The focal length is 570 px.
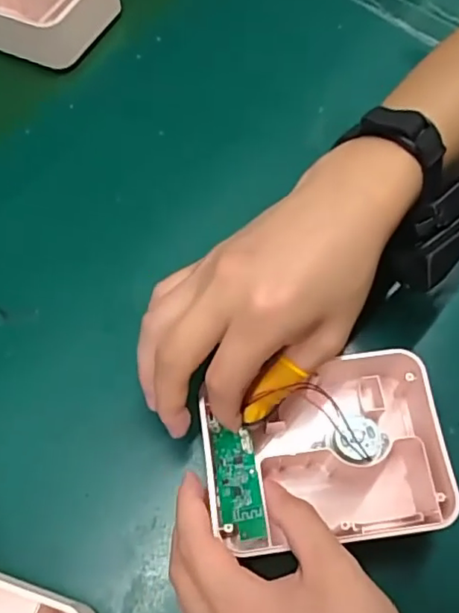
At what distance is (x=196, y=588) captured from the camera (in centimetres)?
24.2

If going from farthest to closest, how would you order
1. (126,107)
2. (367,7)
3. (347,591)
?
1. (367,7)
2. (126,107)
3. (347,591)

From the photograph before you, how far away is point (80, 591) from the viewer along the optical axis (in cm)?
30.2

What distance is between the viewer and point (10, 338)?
37.0 cm

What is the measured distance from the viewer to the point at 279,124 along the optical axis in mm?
457

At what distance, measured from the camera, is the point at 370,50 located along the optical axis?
0.496 meters

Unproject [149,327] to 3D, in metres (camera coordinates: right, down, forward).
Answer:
(-0.040, 0.011, 0.291)

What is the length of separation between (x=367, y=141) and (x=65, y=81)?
28.0 centimetres

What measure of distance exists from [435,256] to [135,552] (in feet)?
0.763

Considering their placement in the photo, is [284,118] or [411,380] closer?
[411,380]

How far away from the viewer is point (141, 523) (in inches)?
12.62

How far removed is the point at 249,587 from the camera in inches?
9.36

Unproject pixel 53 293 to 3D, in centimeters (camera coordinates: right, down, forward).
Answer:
(-11.7, -0.8, 38.9)

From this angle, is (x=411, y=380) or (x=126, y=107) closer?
(x=411, y=380)

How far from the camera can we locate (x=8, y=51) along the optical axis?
49.6 centimetres

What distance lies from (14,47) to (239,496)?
405 mm

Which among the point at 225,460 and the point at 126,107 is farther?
the point at 126,107

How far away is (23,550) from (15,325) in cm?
14.0

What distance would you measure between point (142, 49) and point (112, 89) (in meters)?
0.053

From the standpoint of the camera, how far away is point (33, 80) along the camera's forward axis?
19.25 inches

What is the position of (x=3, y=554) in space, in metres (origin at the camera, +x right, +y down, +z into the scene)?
(-0.123, 0.135, 0.307)

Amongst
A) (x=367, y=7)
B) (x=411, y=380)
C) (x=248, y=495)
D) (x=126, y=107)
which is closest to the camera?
(x=248, y=495)

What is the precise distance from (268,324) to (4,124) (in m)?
0.311
